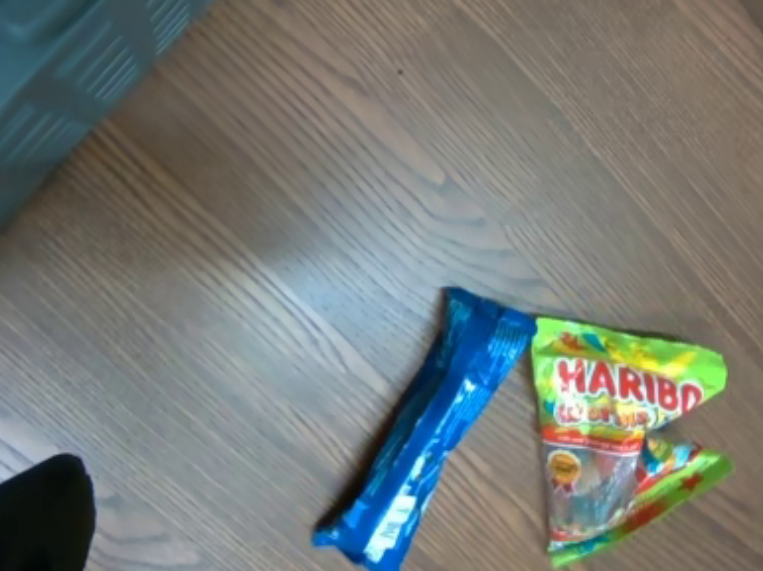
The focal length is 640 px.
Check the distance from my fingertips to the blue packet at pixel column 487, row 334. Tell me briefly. Something like 297 mm.
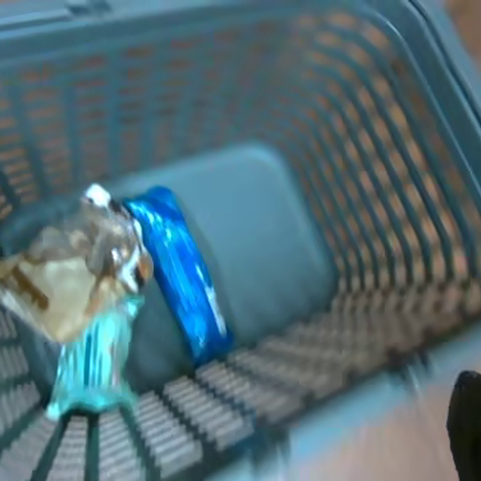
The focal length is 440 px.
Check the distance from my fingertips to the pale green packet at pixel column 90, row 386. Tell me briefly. Something like 354 mm.
